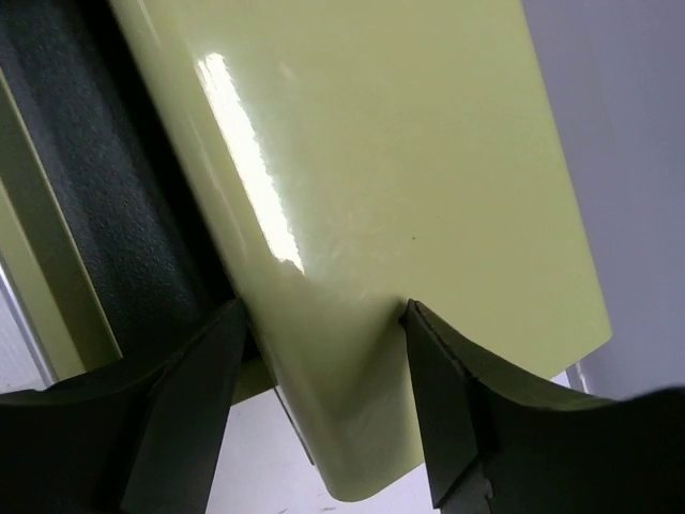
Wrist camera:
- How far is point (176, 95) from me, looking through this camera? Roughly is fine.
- Approximately 13 cm.
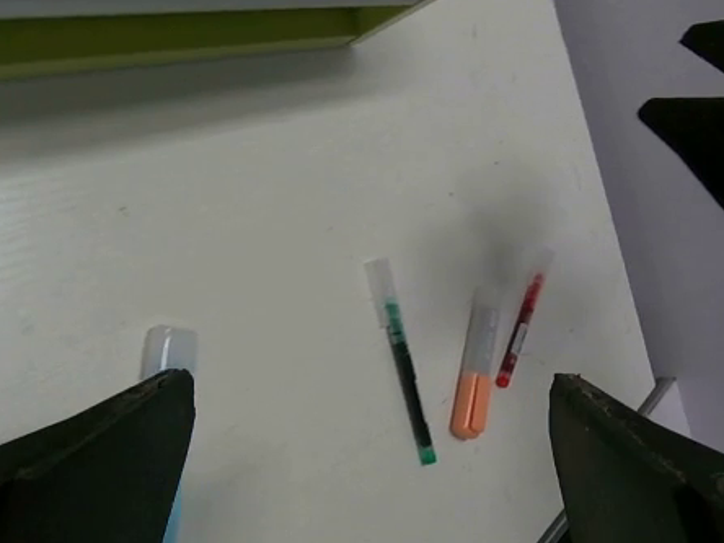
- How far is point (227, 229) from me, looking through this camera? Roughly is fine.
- Approximately 35 cm.
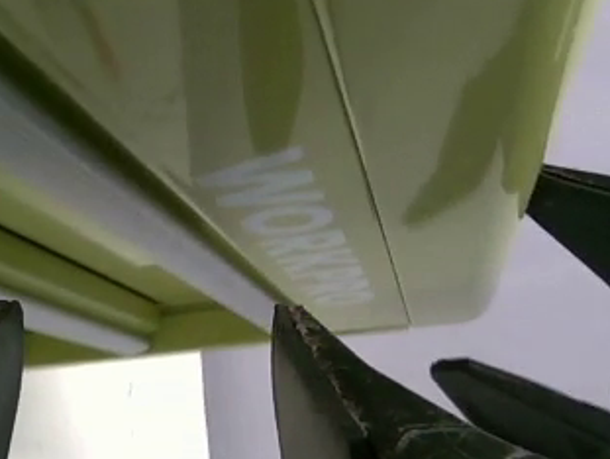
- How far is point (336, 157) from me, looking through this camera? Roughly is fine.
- Approximately 12 cm.
